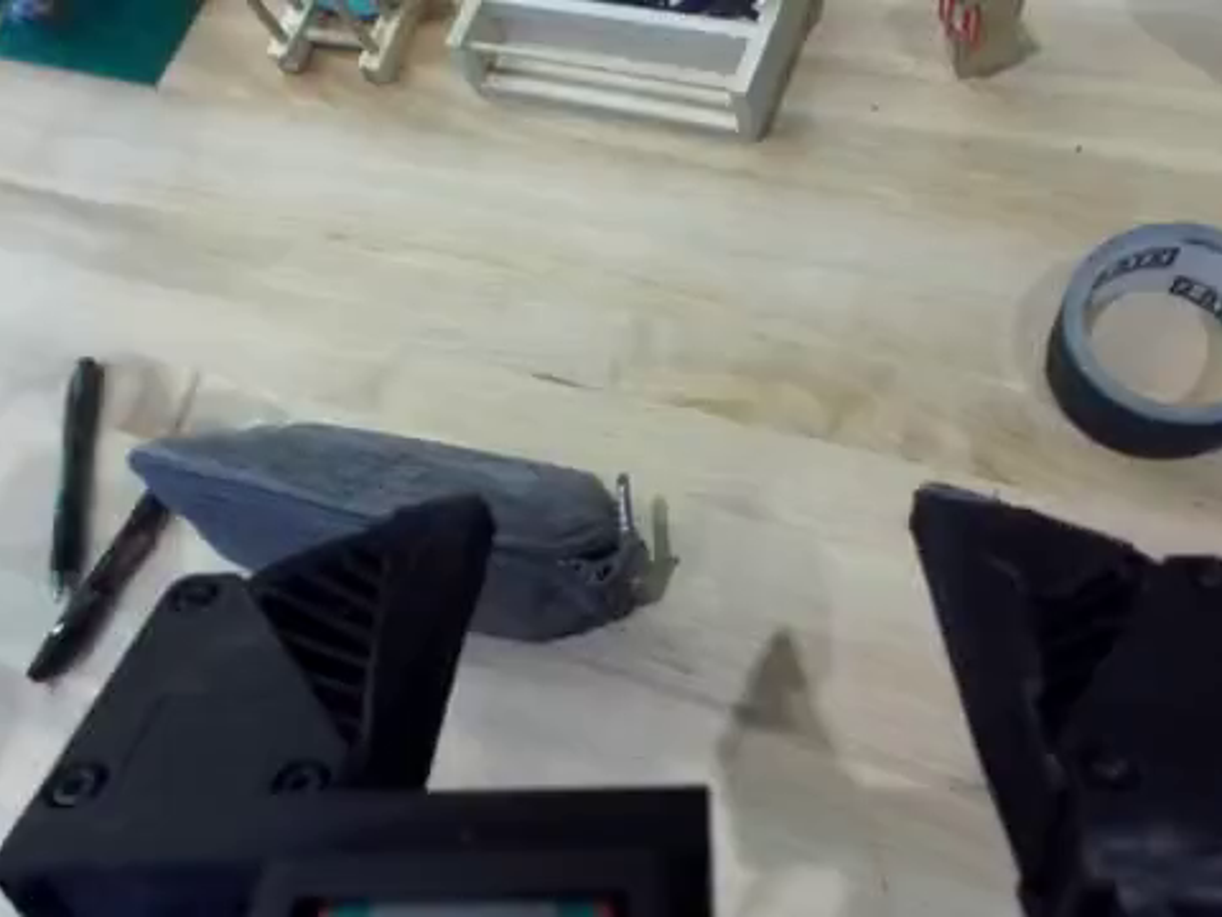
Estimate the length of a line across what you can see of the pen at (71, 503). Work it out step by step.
Real span ~ 14.0 cm
Edge pixels: (62, 595), (88, 357)
Span in the image = sqrt((88 - 62)**2 + (595 - 357)**2) = 239 px
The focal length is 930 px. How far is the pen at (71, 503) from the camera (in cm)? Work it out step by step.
Depth = focal length * real span / span in the image = 930 * 14.0 / 239 = 54.5 cm
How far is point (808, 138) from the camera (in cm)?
50.9
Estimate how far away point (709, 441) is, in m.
0.461
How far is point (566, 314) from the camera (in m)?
0.501
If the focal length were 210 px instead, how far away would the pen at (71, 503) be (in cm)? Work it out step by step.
Depth = focal length * real span / span in the image = 210 * 14.0 / 239 = 12.3 cm
